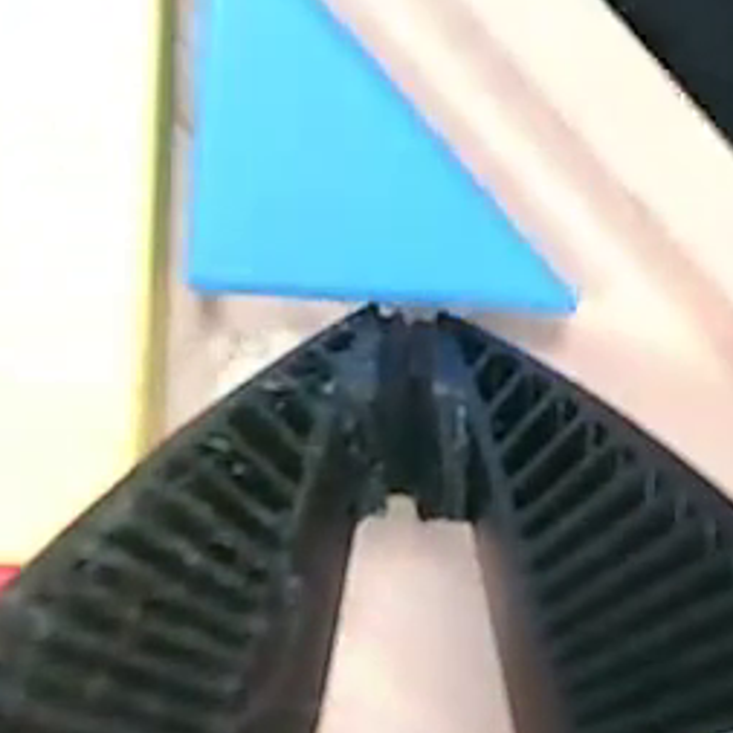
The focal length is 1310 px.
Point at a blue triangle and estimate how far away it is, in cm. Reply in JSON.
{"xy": [328, 195], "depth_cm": 11.7}
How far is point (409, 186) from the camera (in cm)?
11.8
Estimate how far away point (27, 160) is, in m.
0.116
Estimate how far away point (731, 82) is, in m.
0.123
